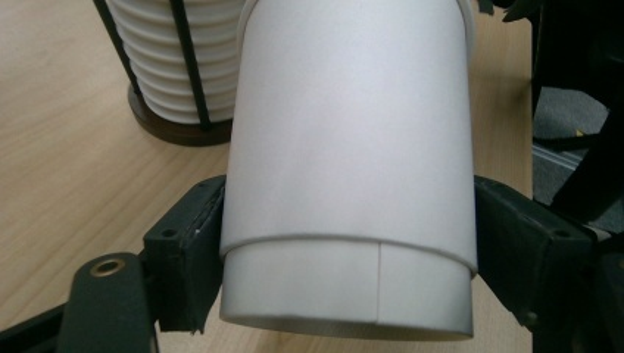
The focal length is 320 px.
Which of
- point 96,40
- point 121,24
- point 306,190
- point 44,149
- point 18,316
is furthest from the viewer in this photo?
point 96,40

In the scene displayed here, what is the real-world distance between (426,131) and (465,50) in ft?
0.125

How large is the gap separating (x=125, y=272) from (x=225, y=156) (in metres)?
0.172

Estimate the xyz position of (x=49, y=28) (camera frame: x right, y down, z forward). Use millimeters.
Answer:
(-239, -135, 288)

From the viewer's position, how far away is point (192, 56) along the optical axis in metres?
0.178

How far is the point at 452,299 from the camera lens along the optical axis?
0.060 meters

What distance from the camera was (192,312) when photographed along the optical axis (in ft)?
0.230

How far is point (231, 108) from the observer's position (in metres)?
0.226

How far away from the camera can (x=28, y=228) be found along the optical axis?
0.587 feet

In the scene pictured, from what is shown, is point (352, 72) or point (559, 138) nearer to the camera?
point (352, 72)

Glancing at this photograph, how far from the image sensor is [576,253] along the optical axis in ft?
0.186

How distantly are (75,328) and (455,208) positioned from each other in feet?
0.225

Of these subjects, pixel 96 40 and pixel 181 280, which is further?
pixel 96 40

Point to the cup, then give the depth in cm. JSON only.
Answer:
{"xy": [346, 147], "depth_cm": 6.2}

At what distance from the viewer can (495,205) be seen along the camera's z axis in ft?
0.239

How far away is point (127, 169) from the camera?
21.0 cm

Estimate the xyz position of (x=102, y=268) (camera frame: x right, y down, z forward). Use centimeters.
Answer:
(-4.2, 1.8, 6.3)

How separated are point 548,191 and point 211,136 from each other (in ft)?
3.953
